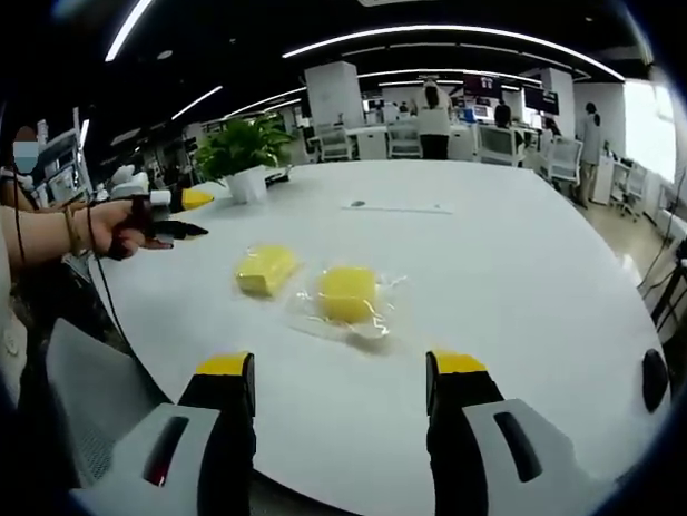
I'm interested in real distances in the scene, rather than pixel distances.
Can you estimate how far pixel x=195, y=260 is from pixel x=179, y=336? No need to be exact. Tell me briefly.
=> It comes to 10 inches.
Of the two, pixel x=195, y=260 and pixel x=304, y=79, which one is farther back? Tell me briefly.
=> Pixel x=304, y=79 is more distant.
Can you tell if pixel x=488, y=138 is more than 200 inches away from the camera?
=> nope
